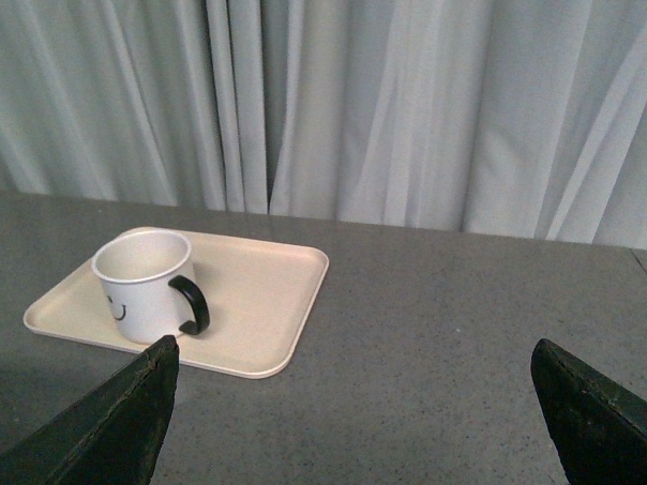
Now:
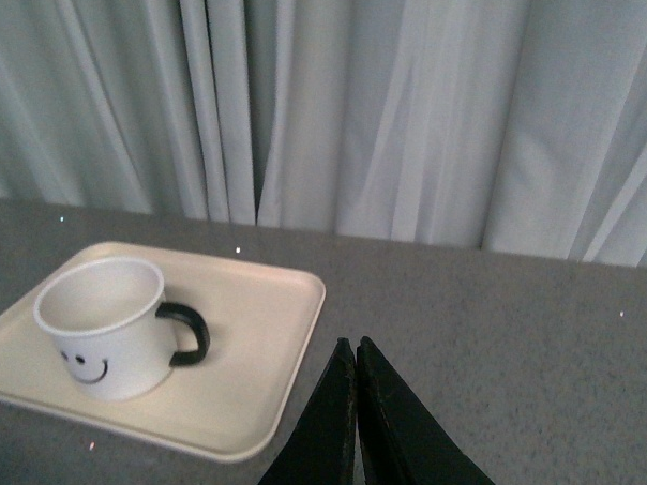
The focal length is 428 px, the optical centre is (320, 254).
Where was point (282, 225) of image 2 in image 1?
[291, 213]
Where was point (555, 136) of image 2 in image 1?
[515, 132]
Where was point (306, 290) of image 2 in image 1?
[313, 261]
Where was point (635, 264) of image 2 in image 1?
[590, 241]
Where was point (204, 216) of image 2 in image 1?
[222, 207]
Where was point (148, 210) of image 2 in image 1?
[174, 202]
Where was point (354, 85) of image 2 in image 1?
[351, 92]
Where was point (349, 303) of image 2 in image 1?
[349, 272]
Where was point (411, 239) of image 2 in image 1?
[401, 223]
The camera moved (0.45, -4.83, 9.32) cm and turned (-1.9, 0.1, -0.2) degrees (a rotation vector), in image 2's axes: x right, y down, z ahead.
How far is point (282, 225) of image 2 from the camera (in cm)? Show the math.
Match in image 1: (291, 213)
Lens distortion: small
With the camera's turn undone = (291, 213) rotated by (1.9, -0.1, 0.2) degrees = (290, 199)
Shift in y = 199 - 225 = -26 px
Pixels from centre = 199 - 254 = -55 px
Depth = (focal length * move down - pixels from centre * move ahead) / shift = (428 * (-4.83) - (-55) * 9.32) / (-26) = (-2067.24 - (-512.6)) / (-26) = -1554.64 / (-26) = 59.8 cm
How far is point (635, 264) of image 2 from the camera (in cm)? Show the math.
Match in image 1: (590, 241)
Lens distortion: small
With the camera's turn undone = (590, 241) rotated by (1.9, -0.1, 0.2) degrees = (589, 228)
Shift in x = 589 - 635 = -46 px
Pixels from centre = 589 - 320 = 269 px
Depth = (focal length * move right - pixels from centre * move ahead) / shift = (428 * 0.45 - 269 * 9.32) / (-46) = (192.6 - 2507.08) / (-46) = -2314.48 / (-46) = 50.3 cm
